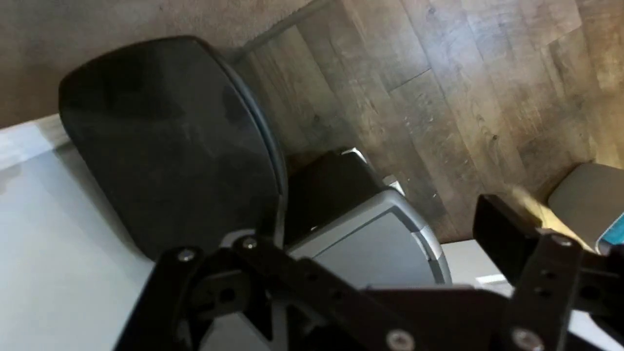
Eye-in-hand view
Q1. distance camera the spot at x=404, y=18
A1. I'd estimate 1079mm.

Q2. distance camera the spot at x=448, y=159
A2. I'd estimate 1229mm.

Q3. distance camera the spot at x=529, y=58
A3. I'd estimate 1124mm.

Q4. distance camera the spot at x=474, y=59
A4. I'd estimate 1122mm.

Q5. distance camera the spot at x=609, y=35
A5. I'd estimate 1105mm.

Q6. distance camera the spot at x=202, y=168
A6. I'd estimate 576mm.

Q7. What's the camera's distance to the spot at x=437, y=158?
A7. Estimated at 1227mm.

